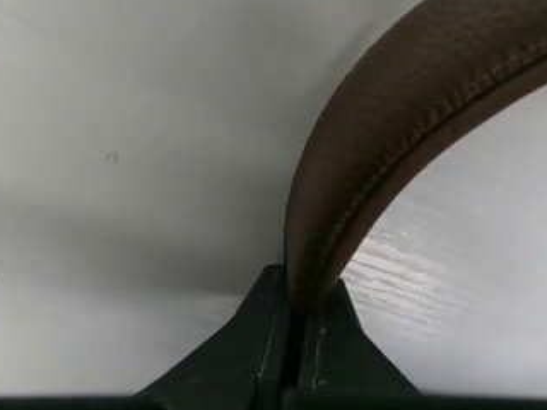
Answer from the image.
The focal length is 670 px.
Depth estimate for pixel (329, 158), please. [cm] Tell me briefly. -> 11.0 cm, roughly.
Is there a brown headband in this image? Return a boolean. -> True
